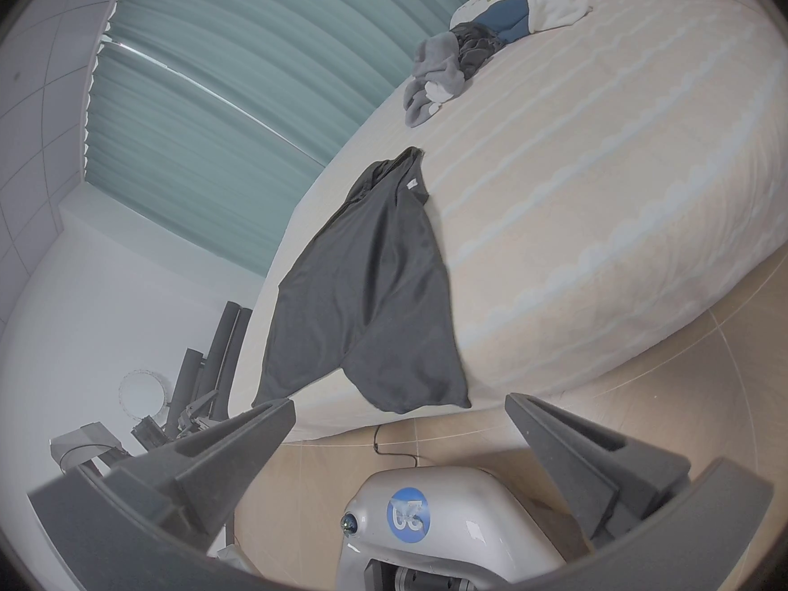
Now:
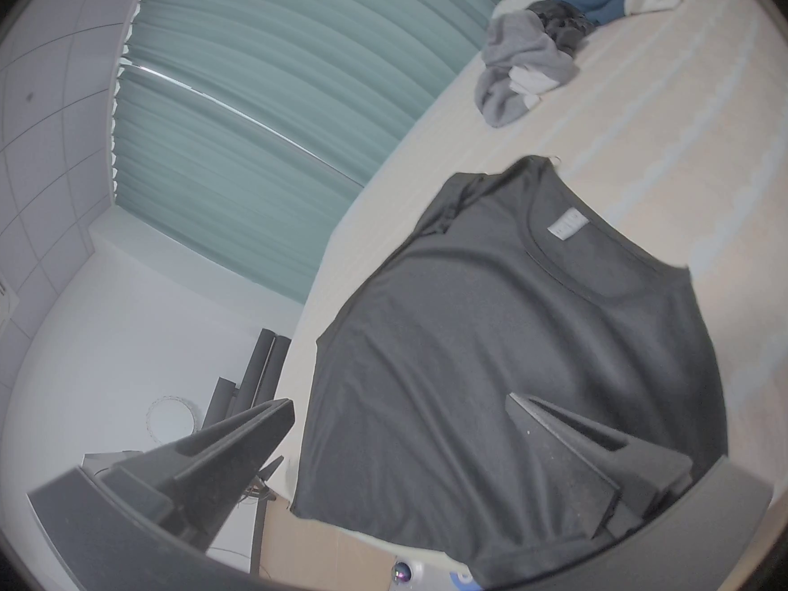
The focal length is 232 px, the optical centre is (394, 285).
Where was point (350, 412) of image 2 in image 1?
[296, 321]
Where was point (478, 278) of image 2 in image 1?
[370, 223]
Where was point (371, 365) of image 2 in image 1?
[311, 288]
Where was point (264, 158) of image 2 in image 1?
[233, 135]
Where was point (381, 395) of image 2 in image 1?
[315, 301]
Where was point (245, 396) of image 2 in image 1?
[212, 366]
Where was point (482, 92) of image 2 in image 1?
[408, 98]
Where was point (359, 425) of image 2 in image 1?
[301, 325]
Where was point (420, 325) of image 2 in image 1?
[340, 255]
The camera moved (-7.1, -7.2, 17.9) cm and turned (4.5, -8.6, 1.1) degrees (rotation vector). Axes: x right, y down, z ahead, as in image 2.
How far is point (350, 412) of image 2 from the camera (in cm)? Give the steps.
In image 1: (296, 321)
Lens distortion: too large to triangulate
Depth by eye ≈ 31.9 cm
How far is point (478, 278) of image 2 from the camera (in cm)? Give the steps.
In image 1: (370, 223)
Lens distortion: small
Corrected for the turn = (370, 223) rotated by (-4.5, 8.6, -1.1) degrees = (404, 243)
Disparity in x = 404 - 478 = -74 px
Pixels from centre = 404 - 394 = 10 px
Depth = (focal length * move right - pixels from centre * move ahead) / disparity = (232 * (-7.1) - 10 * 17.9) / (-74) = (-1647.2 - 179) / (-74) = -1826.2 / (-74) = 24.7 cm
